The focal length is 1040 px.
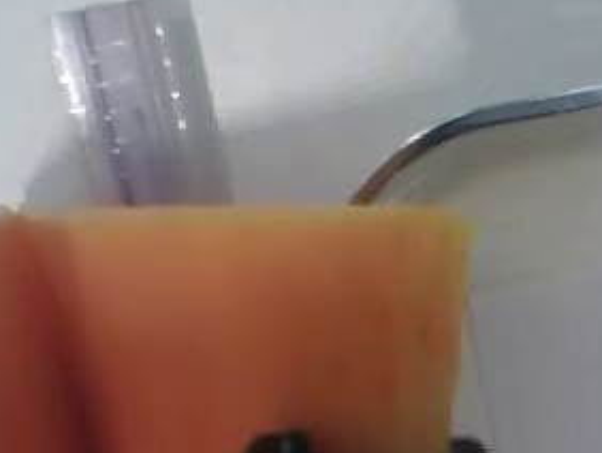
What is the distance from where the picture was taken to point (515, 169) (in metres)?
0.168

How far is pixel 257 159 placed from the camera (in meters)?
0.170

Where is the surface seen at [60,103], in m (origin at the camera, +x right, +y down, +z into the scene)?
(-0.038, -0.020, 0.170)

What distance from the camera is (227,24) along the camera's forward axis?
16.5 cm

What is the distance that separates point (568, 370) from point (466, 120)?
0.156 ft

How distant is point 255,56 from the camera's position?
0.544ft

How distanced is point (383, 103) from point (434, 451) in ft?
0.227

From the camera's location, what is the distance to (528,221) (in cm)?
17.0

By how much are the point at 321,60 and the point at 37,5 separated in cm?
4.5

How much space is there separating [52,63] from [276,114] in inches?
1.42

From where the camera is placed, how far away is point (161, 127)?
169 millimetres

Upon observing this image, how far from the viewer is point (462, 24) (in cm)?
16.2

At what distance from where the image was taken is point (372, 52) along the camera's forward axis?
164 millimetres

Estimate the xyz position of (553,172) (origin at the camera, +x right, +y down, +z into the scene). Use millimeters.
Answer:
(41, -9, 167)

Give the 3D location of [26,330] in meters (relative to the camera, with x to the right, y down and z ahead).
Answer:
(-0.037, 0.014, 0.146)

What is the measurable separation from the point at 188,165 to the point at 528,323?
0.204 feet

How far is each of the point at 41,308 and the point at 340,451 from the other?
0.180ft

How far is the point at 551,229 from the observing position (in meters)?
0.170
